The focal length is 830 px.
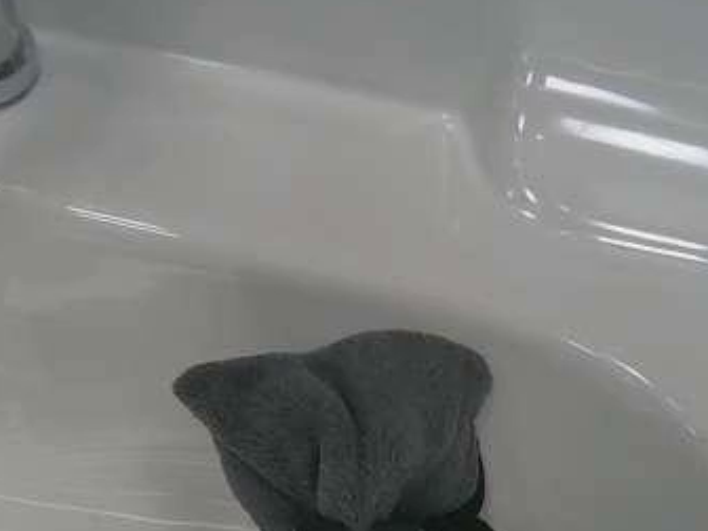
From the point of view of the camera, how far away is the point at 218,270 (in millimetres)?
252

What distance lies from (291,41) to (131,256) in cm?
10.1

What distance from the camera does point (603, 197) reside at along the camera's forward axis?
0.292 m

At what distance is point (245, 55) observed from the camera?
30.5 cm

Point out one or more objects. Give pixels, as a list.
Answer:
- towel [346, 430]

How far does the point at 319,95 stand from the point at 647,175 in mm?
119

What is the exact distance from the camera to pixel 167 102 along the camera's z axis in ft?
0.954

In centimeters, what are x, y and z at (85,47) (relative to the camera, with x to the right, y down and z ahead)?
(-9.8, -7.9, 30.4)

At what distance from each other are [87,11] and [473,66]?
5.46 inches

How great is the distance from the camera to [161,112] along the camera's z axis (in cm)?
28.7

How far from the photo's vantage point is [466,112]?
0.301 metres

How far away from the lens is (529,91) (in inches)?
11.69

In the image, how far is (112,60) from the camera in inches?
11.88

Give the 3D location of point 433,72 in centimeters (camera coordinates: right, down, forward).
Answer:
(2.7, -6.7, 29.9)
